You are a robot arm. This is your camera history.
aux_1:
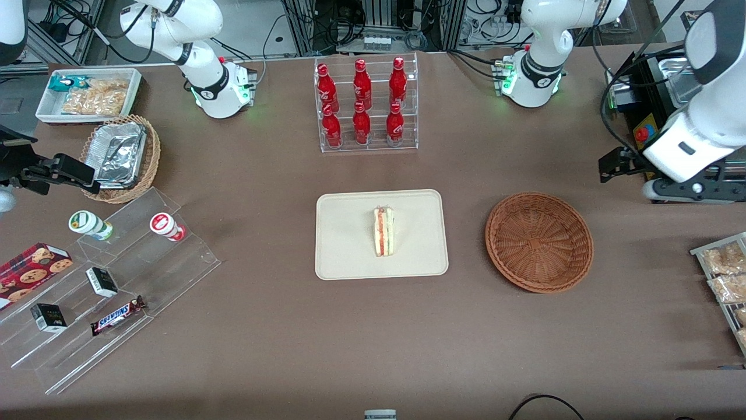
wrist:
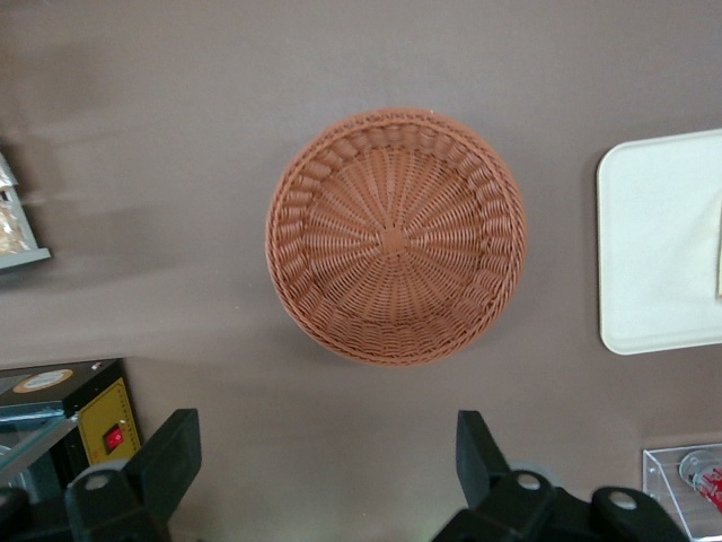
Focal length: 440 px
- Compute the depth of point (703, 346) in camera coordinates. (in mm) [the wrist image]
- Approx. 565 mm
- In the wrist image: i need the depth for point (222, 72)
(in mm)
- Approx. 503 mm
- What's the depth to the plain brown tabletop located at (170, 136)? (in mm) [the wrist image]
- Approx. 521 mm
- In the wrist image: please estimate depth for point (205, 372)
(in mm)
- Approx. 590 mm
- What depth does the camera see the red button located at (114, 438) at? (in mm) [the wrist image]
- Approx. 556 mm
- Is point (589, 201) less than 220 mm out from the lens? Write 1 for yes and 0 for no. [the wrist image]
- 0
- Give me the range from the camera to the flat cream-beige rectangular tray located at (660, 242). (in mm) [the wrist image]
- Approx. 535 mm
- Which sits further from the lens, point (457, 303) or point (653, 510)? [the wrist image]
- Point (457, 303)
